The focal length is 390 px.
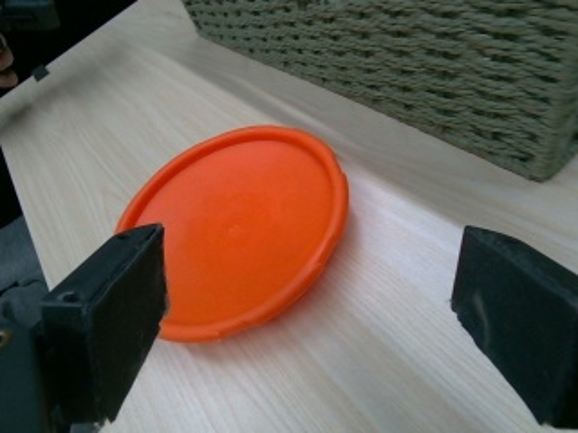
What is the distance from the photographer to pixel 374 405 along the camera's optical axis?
6.47 inches

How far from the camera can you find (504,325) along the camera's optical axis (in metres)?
0.081

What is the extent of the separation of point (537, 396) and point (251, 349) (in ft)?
0.470

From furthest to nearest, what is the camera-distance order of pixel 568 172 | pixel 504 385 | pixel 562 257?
pixel 568 172 → pixel 562 257 → pixel 504 385

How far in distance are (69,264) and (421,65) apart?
0.266 metres

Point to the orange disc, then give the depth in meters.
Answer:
[241, 224], 0.239 meters

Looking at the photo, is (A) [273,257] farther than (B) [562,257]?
Yes

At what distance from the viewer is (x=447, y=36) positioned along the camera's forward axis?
0.184 m

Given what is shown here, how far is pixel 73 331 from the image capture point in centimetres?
6.1

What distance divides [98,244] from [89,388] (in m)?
0.242

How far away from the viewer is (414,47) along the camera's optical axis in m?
0.202

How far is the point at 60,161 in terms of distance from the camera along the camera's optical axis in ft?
1.226

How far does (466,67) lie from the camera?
0.612 feet

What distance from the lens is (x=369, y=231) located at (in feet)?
0.701

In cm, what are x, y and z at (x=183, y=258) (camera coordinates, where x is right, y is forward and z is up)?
(-6.5, 23.9, -2.6)

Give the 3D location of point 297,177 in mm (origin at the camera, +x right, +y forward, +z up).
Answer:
(5, 237, 23)

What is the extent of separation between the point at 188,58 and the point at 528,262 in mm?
405

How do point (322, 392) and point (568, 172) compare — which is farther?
point (568, 172)
